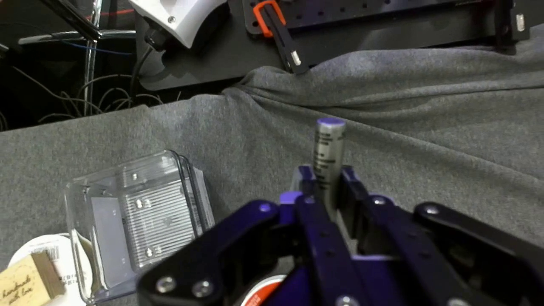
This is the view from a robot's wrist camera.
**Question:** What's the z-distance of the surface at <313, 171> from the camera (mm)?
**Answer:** 160

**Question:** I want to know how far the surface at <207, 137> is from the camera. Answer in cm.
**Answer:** 36.0

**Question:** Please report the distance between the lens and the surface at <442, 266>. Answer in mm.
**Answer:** 83

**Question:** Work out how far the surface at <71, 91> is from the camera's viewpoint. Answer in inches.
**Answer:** 46.5

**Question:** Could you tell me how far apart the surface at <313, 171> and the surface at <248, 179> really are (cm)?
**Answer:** 19.2

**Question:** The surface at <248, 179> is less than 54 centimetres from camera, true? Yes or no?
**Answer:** Yes.

